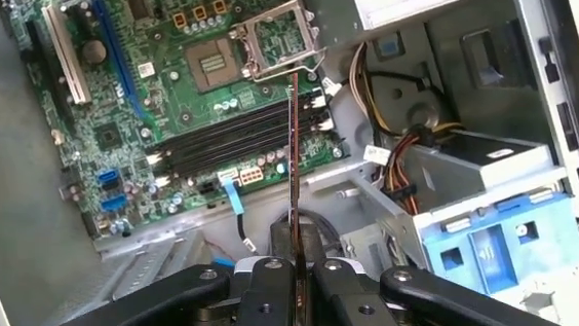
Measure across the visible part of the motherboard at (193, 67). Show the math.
True size ≈ 25.1 cm
Edges: (46, 113), (317, 30)
Size in pixels = sqrt((317 - 46)^2 + (113 - 30)^2) = 283 px
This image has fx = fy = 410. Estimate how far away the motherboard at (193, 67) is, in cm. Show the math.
Distance = focal length * true size / size in pixels = 410 * 25.1 / 283 = 36.4 cm
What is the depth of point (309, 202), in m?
0.386
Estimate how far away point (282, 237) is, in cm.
15.5
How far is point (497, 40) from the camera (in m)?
0.222
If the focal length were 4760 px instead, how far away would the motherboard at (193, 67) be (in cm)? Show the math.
Distance = focal length * true size / size in pixels = 4760 * 25.1 / 283 = 422.2 cm
